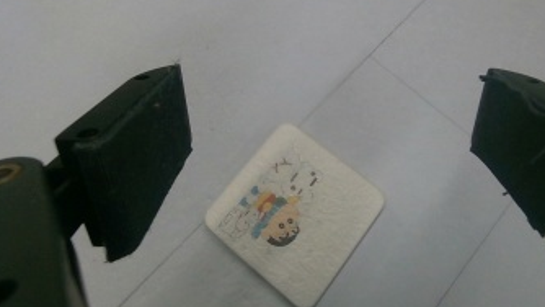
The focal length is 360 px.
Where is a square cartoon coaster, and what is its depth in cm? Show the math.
Position in the image: (292, 214)
Edges: (243, 170), (349, 258)
Size in the image = √((349 − 243)² + (258 − 170)²) = 138 px
Physical size ≈ 5.7 cm
Distance = focal length × physical size ÷ size in the image = 360 × 5.7 ÷ 138 = 14.9 cm
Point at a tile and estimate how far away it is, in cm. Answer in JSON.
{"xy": [536, 12], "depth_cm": 18.6}
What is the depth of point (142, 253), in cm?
14.6
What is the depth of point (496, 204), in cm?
15.3
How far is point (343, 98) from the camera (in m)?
0.169
